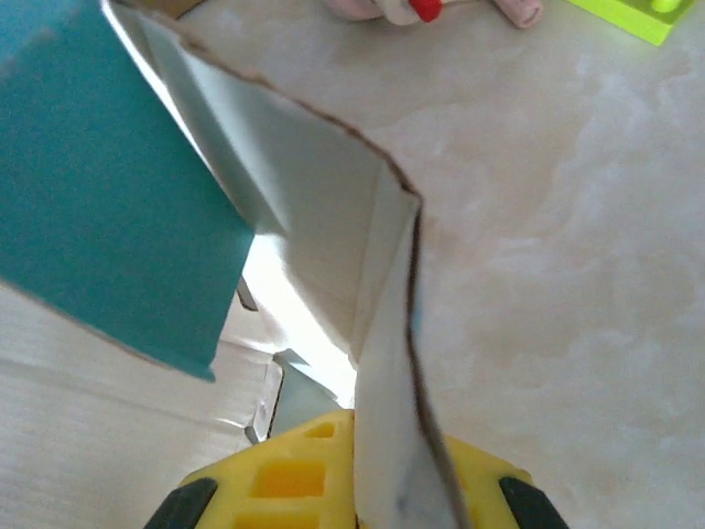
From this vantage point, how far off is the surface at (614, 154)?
~149 mm.
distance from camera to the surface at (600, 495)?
~125 mm.
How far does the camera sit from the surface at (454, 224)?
~155 mm.
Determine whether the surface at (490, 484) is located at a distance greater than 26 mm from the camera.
Yes.
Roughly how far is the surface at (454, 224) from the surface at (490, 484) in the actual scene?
~105 mm.
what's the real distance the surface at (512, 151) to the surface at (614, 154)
~34 mm.
